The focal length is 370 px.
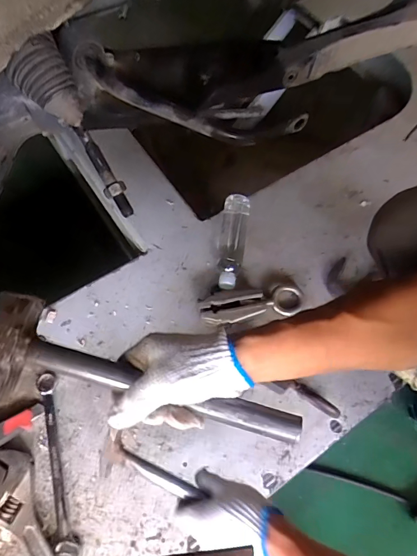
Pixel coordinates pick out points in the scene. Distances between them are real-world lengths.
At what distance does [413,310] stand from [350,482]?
0.93 meters

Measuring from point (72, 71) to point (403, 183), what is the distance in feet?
2.39

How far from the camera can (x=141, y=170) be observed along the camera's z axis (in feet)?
2.87

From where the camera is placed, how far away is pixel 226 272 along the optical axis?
0.72 m

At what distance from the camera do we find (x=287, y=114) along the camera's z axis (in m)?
1.24

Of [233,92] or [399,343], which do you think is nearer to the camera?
[399,343]

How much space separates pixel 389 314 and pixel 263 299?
371 mm

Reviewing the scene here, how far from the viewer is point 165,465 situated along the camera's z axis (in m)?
0.60

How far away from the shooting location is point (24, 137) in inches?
20.45

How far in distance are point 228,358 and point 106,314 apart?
0.44m

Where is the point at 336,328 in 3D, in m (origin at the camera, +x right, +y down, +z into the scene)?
(0.121, 0.048, 0.354)

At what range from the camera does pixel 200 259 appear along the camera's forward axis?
770mm

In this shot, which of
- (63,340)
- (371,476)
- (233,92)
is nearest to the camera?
(233,92)

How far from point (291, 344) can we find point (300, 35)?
43.88 inches

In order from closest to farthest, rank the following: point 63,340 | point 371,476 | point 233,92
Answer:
point 233,92 < point 63,340 < point 371,476

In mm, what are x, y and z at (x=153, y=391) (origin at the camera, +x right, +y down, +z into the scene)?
(-49, 100, 329)

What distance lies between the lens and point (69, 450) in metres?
0.62

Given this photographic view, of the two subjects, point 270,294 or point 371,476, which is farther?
point 371,476

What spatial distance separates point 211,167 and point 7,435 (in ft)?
3.64

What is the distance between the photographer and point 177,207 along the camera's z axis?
0.83m

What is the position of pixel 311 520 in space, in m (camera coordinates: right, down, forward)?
(0.277, 0.648, 1.000)

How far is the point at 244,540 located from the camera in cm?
42.5

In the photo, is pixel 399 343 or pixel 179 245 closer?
pixel 399 343
